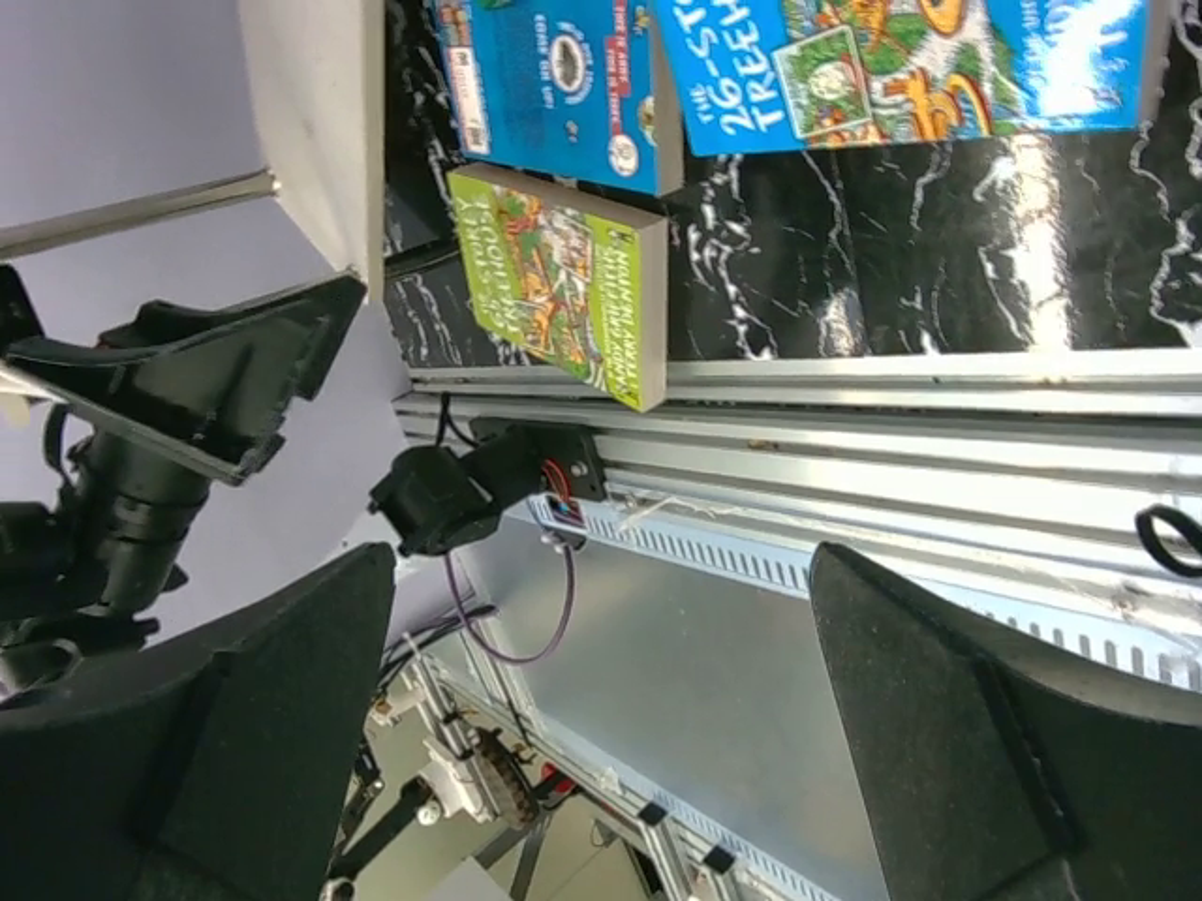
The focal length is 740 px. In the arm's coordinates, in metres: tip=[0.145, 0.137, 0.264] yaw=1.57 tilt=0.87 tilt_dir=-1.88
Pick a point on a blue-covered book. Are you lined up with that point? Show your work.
Blue-covered book: at (774, 74)
Spot straight below the gripper: (1089, 247)
Offset right in the image ≈ -0.137 m
Offset up in the image ≈ 0.050 m
Image right, in the arm's axes = (cos(yaw), sin(yaw)) = (cos(1.57), sin(1.57)) = (0.001, 1.000)
Image up, in the arm's axes = (-sin(yaw), cos(yaw)) = (-1.000, 0.001)
Move = offset right * image right + offset up * image up = -0.137 * (0.001, 1.000) + 0.050 * (-1.000, 0.001) = (-0.050, -0.137) m
New position = tip + move = (0.145, 0.137) + (-0.050, -0.137) = (0.095, 0.000) m
Distance to move = sqrt((-0.050)^2 + (-0.137)^2) = 0.146 m
Lined up (within 0.02 m)? 0.146 >= 0.02, so no
